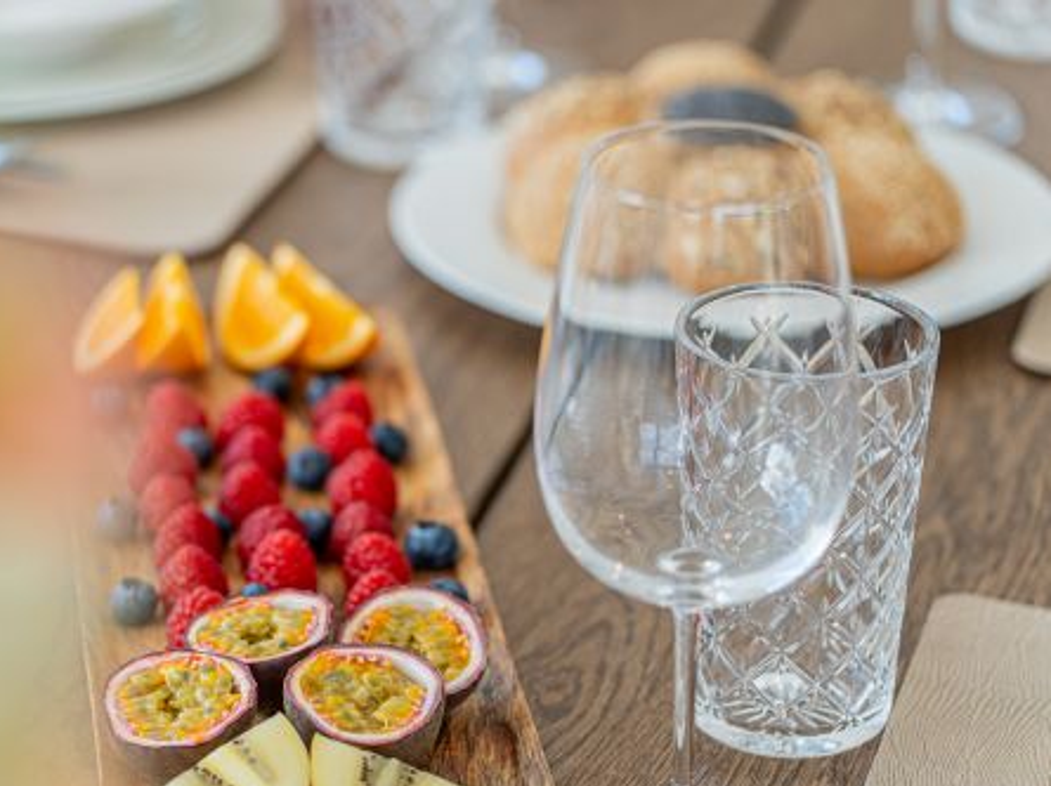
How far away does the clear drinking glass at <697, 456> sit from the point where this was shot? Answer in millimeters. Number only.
889
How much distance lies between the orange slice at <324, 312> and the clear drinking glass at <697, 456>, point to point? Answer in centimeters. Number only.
31.0
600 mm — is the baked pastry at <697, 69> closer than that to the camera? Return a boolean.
false
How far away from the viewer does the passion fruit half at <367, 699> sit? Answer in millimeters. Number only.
887
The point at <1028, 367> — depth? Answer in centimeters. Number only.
115.2
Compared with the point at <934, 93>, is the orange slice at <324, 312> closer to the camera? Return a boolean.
true
